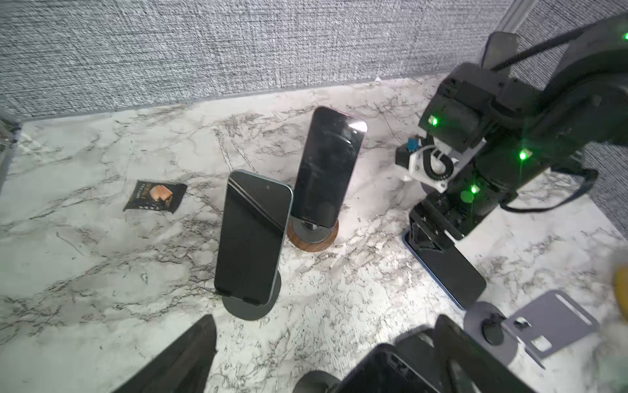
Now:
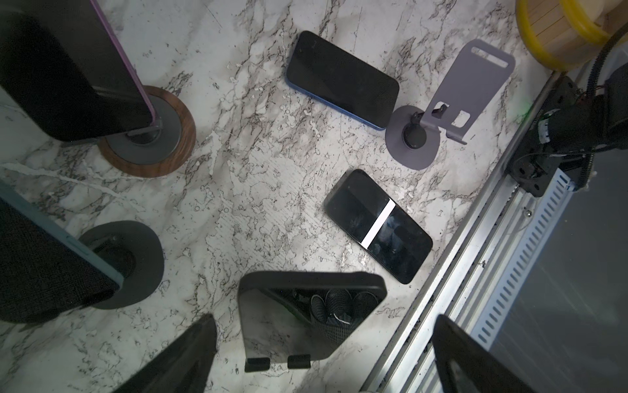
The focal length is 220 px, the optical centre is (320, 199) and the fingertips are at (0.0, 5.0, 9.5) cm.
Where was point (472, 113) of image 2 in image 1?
[554, 345]
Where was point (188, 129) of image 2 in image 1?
[333, 234]
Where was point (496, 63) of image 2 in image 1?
[581, 318]
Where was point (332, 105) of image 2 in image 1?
[428, 270]
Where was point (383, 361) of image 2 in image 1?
out of view
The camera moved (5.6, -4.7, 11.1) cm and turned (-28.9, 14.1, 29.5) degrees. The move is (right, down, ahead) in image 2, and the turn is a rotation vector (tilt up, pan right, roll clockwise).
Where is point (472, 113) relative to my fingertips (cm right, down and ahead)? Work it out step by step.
Match in image 1: (554, 345)
Lens distortion: small, but non-square pixels can throw off triangulation
Estimated depth ≈ 23.8 cm
Right of the camera ≈ 16.4 cm
Down from the camera ≈ -8.7 cm
Offset = (right, down, depth) - fingertips = (16.4, -8.7, 23.8) - (0.0, 5.0, 9.5) = (16.4, -13.7, 14.3) cm
Would closing now pinch that exact spot? no
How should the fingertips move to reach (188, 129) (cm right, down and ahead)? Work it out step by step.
Match in image 1: (333, 234)
Lens distortion: small
Without the rotation = (333, 234) rotated by (28.9, -14.1, -29.5) degrees = (266, 127)
Shift in x = 266 - 188 = 78 px
Pixels from centre = 266 - 320 = -54 px
Depth = (focal length · move right - pixels from centre · move ahead) / shift = (220 · 5.6 - (-54) · 11.1) / 78 = (1232 - (-599.4)) / 78 = 1831.4 / 78 = 23.5 cm
Right of the camera ≈ -14.2 cm
Down from the camera ≈ -7.0 cm
Offset = (right, down, depth) - fingertips = (-14.2, -7.0, 23.5) - (0.0, 5.0, 9.5) = (-14.2, -12.0, 14.0) cm
Would closing now pinch that exact spot? no
